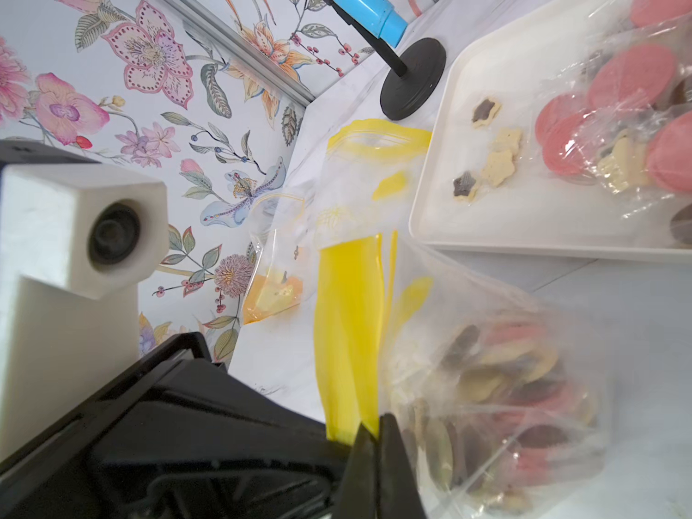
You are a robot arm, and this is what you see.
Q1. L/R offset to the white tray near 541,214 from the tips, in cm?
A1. 13.3 cm right.

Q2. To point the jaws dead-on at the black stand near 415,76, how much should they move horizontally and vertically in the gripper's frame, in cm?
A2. 5.5 cm right; 11.5 cm up.

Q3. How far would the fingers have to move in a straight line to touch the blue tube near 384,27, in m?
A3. 0.360 m.

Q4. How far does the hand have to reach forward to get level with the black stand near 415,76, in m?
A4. 0.427 m.

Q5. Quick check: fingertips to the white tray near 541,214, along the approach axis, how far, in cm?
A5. 17.8 cm.

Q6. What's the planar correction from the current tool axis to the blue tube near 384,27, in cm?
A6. 0.9 cm right; 15.0 cm up.

